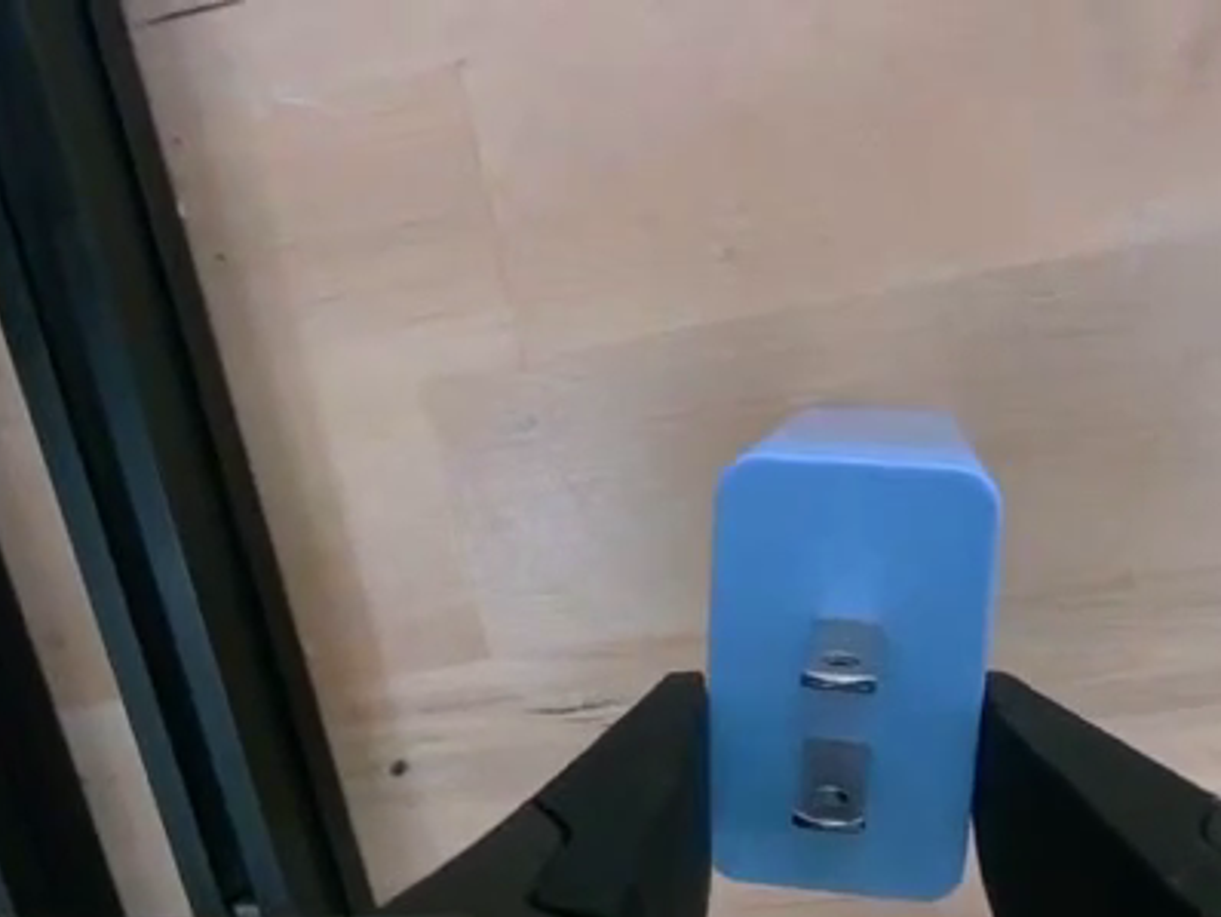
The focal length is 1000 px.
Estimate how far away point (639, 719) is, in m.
0.093
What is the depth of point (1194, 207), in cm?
14.0
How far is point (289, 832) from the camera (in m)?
0.168
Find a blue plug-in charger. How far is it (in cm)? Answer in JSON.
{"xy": [854, 501], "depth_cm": 10.2}
